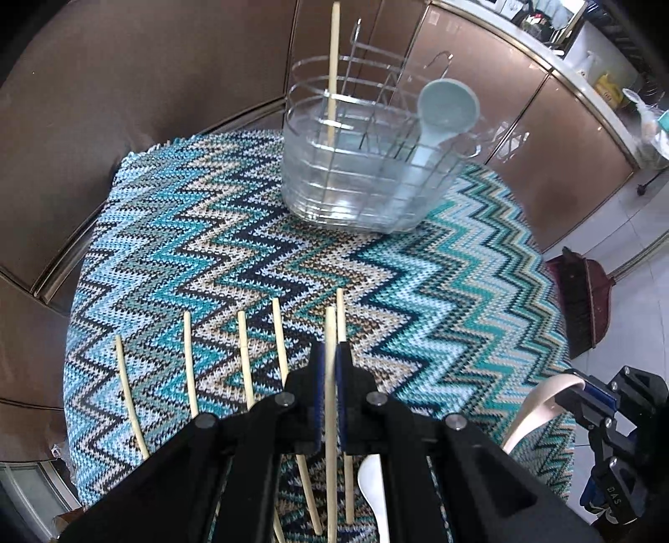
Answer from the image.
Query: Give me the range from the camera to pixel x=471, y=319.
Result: 22.1 cm.
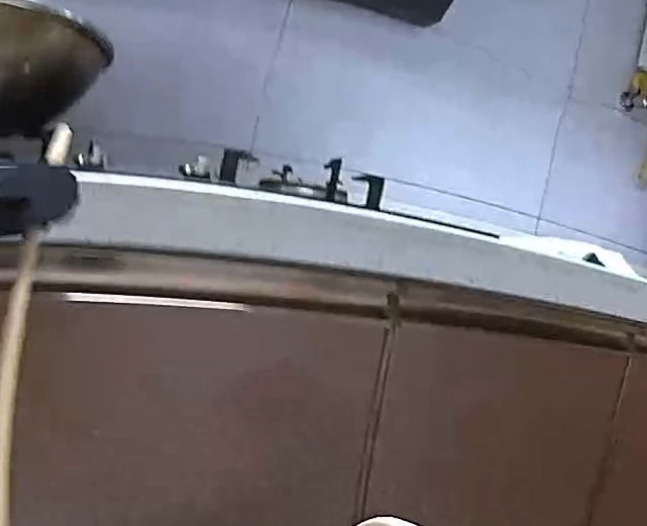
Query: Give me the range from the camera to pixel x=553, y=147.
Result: 120.8 cm.
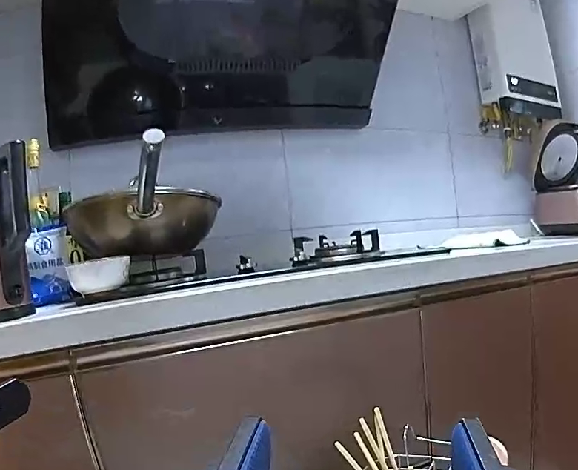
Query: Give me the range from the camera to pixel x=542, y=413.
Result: 85.3 cm.
